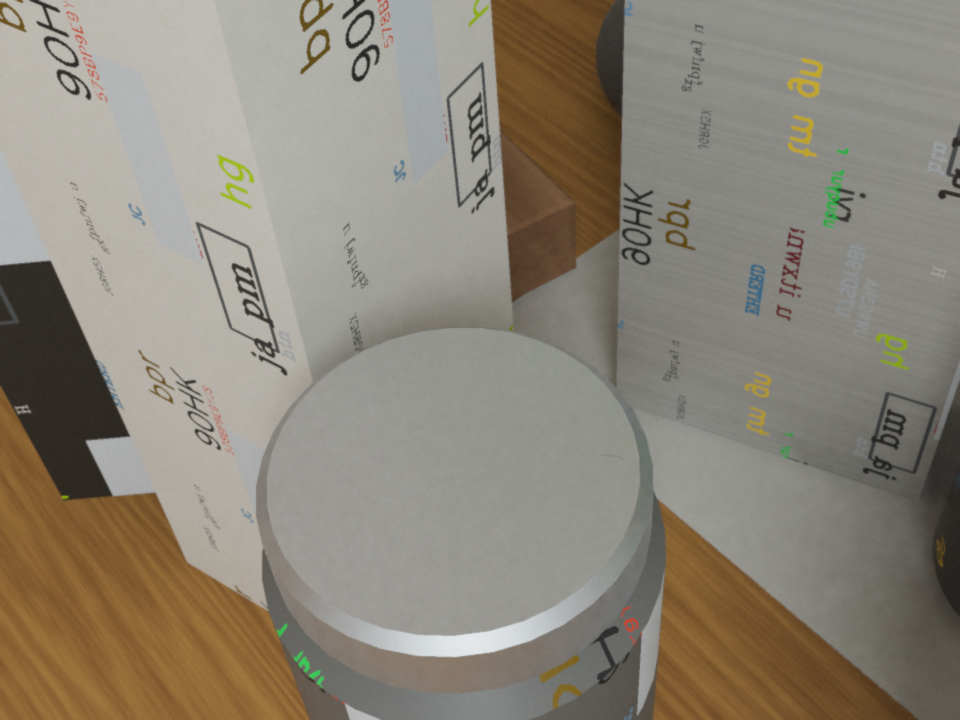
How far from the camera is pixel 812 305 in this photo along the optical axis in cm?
32.2

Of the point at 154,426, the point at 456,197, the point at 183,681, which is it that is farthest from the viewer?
the point at 183,681

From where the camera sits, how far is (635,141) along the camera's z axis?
309mm

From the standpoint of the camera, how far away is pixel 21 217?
29.4 centimetres

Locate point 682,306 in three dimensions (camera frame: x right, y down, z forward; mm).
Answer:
(53, -14, 343)

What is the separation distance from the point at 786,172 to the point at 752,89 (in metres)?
0.023

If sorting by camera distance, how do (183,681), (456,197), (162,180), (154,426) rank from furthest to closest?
(183,681) → (154,426) → (456,197) → (162,180)

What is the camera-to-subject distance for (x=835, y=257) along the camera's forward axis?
307 millimetres

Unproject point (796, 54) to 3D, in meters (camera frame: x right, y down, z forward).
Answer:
(0.066, -0.063, 0.271)

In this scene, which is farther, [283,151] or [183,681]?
[183,681]

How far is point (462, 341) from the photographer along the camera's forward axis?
0.683 feet

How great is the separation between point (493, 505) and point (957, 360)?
0.557 ft

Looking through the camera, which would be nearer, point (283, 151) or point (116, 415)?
point (283, 151)

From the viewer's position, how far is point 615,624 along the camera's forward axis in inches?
7.59

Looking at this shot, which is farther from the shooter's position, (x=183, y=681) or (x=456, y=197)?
(x=183, y=681)

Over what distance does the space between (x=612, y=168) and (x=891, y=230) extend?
0.563 ft

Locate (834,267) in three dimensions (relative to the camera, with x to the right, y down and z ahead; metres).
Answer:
(0.084, -0.022, 0.309)

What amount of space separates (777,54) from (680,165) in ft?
0.137

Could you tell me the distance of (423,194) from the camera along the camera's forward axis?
0.809 feet

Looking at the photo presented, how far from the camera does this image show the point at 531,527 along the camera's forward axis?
18.5 cm

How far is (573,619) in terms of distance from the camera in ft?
0.584

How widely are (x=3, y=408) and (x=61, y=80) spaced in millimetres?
211

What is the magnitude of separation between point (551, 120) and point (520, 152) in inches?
2.48
